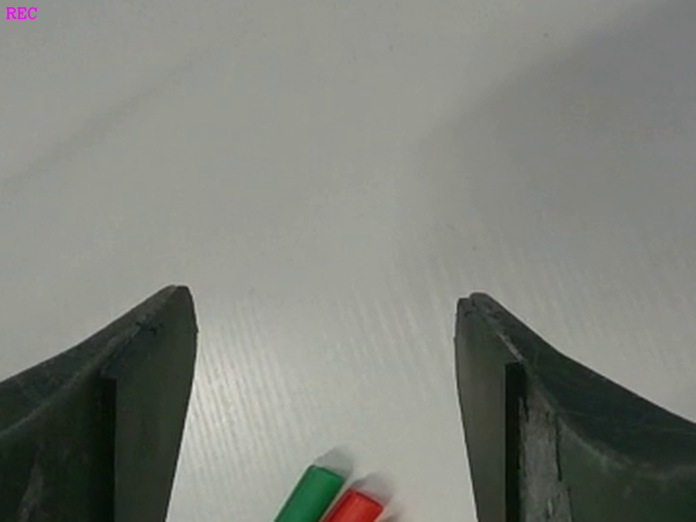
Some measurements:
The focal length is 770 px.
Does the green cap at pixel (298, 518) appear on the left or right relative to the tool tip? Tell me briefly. The lateral correction needed for the green cap at pixel (298, 518) is to the left.
